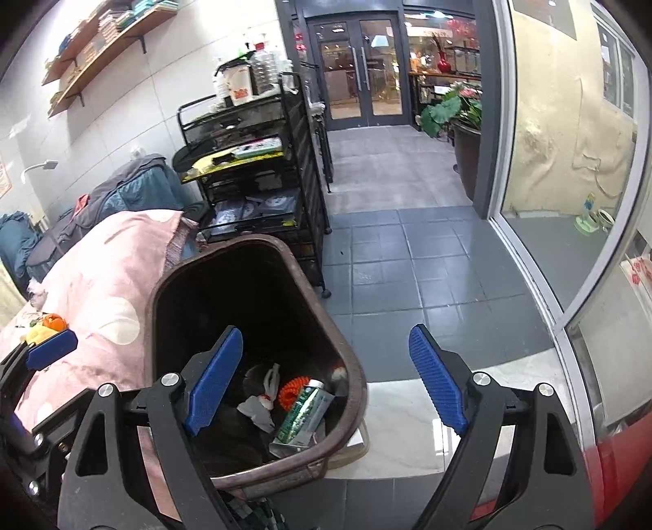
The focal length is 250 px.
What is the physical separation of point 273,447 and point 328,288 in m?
0.820

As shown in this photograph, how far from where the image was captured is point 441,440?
1.842ft

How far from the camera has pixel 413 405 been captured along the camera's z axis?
26.53 inches

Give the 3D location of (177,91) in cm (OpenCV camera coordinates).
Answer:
(-76.2, -87.7, 88.5)

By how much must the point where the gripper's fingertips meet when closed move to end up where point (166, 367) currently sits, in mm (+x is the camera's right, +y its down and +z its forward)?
(-191, 86, 105)

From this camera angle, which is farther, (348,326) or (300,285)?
(348,326)

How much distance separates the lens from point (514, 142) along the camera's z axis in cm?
90.2

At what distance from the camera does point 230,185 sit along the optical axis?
0.794 metres

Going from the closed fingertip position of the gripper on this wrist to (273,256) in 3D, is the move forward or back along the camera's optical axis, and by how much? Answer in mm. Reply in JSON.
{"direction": "forward", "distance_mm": 211}

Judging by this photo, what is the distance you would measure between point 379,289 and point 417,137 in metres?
2.915

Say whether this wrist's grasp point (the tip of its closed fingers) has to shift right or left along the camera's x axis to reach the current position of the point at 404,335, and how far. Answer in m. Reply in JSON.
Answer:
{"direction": "right", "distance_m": 0.293}

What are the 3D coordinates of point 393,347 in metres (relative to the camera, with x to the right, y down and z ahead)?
(0.247, 0.310, 0.879)

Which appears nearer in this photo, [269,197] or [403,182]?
[269,197]

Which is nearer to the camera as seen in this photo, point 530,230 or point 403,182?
point 530,230

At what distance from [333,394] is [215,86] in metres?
0.992

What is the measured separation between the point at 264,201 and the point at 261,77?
40.5 cm

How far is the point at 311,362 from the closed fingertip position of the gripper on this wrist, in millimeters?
408

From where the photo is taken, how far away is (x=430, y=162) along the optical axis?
2315 mm

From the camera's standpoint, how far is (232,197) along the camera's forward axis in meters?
0.830

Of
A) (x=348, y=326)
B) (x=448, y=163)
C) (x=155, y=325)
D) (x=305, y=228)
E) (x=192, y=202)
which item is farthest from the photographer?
(x=448, y=163)

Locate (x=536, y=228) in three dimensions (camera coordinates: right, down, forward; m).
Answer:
(1.200, -0.203, 1.058)

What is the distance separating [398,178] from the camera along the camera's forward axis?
2.125 m

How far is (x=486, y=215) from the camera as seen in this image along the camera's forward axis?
127.8 cm

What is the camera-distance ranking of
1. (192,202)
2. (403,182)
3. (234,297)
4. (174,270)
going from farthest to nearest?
1. (403,182)
2. (192,202)
3. (234,297)
4. (174,270)

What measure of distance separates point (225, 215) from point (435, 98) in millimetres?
3521

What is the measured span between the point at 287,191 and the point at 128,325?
2.143 feet

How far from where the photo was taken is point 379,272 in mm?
1179
